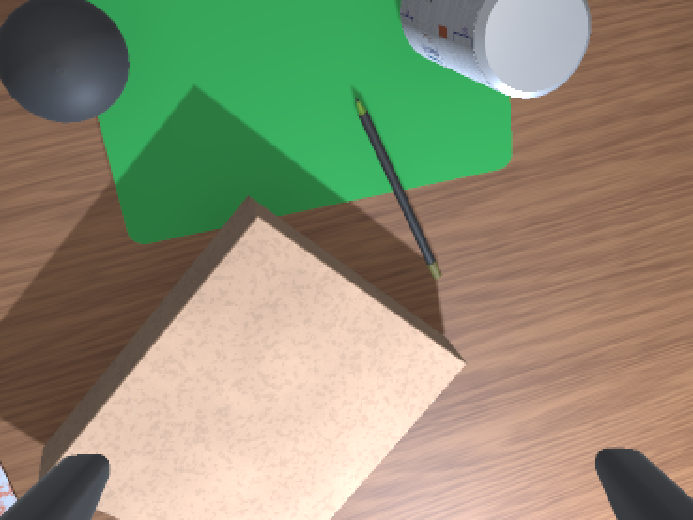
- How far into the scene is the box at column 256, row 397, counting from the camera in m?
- 0.527 m
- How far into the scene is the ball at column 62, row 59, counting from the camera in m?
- 0.389 m
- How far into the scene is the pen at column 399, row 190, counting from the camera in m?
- 0.531 m
